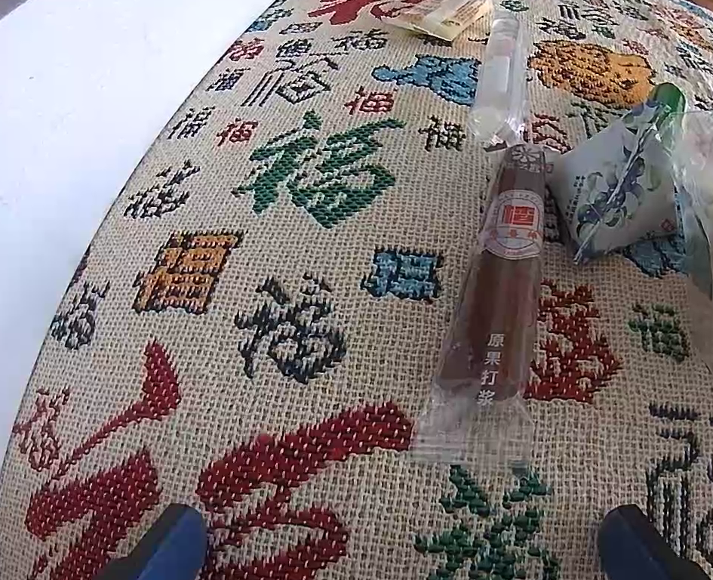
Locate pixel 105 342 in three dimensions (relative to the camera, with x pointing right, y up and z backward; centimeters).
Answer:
(-8.4, -1.4, -13.9)

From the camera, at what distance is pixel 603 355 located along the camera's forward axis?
12.1cm

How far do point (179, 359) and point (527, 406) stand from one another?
3.98 inches

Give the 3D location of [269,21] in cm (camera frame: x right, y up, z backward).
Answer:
(-6.4, 19.2, -28.6)

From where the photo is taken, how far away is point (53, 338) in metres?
0.143

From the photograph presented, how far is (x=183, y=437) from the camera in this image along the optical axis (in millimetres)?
116

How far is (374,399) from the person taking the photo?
0.391 feet

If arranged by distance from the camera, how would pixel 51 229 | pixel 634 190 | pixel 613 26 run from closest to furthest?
pixel 634 190 < pixel 51 229 < pixel 613 26

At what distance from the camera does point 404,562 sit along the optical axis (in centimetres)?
9.4

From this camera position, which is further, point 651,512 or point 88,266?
point 88,266

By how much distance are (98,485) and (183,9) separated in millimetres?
222

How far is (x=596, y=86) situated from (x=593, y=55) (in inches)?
1.85

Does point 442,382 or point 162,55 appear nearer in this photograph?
point 442,382

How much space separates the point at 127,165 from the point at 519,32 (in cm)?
20.6

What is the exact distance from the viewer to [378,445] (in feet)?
0.366

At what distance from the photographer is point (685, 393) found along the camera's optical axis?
0.364ft

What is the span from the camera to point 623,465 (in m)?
0.101

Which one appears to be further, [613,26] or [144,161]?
[613,26]

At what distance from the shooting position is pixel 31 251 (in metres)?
0.134

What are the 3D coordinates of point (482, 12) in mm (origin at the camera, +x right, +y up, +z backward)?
(75, 185, -257)

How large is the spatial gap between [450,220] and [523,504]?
0.095 meters

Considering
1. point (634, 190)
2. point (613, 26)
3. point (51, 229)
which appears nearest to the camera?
point (634, 190)

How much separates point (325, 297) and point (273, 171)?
0.068m
